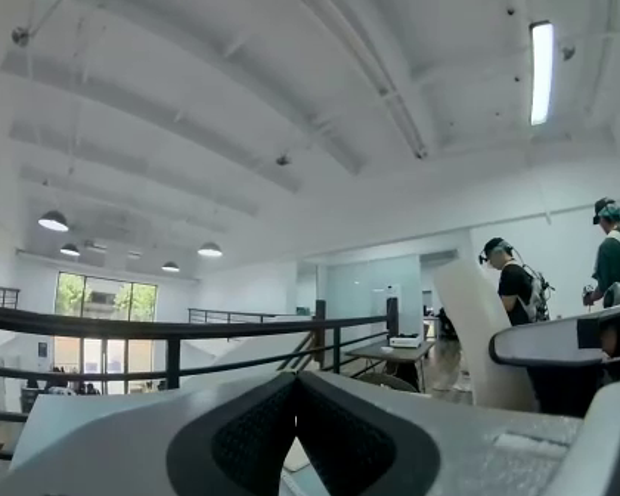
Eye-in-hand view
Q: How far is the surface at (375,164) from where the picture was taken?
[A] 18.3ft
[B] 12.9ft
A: B
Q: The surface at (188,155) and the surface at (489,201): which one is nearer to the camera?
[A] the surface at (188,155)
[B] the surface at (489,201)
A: B
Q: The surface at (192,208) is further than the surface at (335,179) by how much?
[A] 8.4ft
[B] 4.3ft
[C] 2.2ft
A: C
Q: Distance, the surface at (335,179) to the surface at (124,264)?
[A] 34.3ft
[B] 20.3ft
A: B
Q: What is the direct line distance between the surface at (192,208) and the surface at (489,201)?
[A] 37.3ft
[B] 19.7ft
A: B
